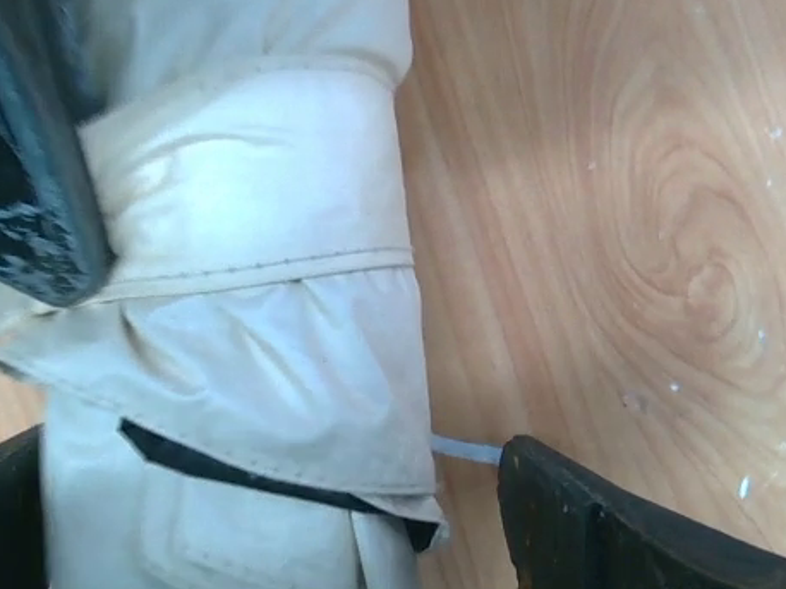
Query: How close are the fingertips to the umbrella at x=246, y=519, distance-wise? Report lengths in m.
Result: 0.050
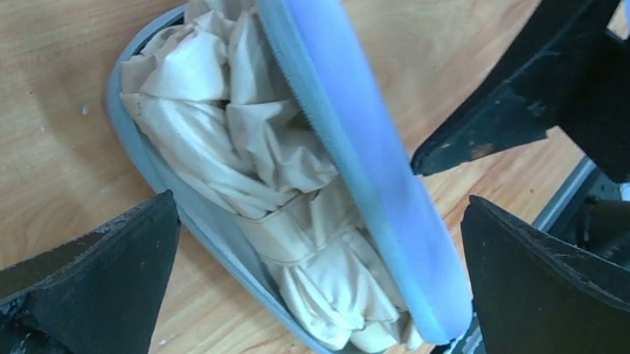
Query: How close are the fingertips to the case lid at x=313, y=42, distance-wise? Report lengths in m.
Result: 0.048
